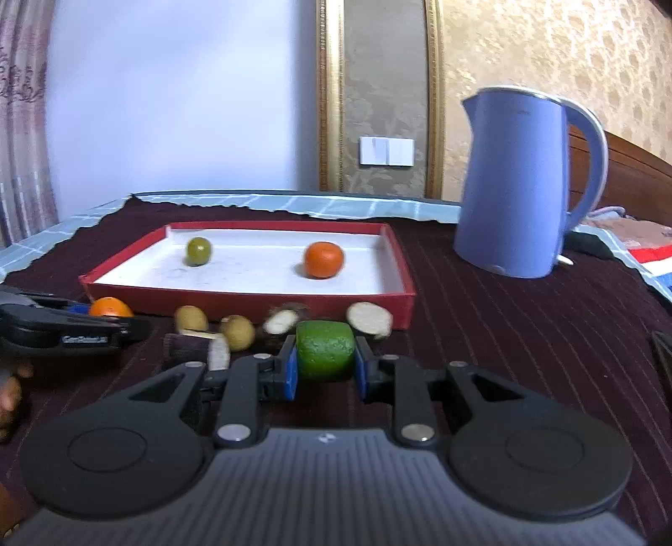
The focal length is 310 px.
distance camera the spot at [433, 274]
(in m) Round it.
Its depth is about 0.34 meters.
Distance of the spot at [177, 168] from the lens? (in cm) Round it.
Estimated at 103 centimeters.
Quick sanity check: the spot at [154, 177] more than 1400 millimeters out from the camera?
no
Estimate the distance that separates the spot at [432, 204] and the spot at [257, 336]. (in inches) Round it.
Around 19 inches, point to point.
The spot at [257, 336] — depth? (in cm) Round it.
The camera is 23 centimeters from the spot at [257, 336].
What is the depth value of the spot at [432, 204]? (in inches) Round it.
Depth: 24 inches.
